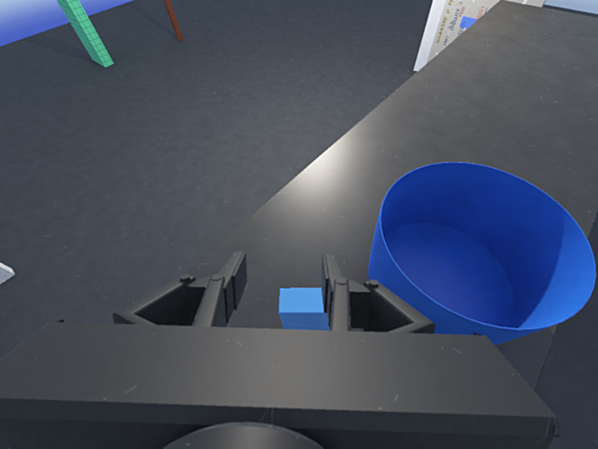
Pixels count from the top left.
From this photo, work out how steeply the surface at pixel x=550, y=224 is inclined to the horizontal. about 88°
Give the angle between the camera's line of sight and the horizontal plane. about 55°
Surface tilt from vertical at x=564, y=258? about 2°
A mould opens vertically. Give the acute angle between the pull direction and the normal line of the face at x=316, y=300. about 0°
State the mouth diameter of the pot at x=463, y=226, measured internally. about 9.8 inches
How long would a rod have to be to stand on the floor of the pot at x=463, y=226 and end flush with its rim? about 5.9 inches
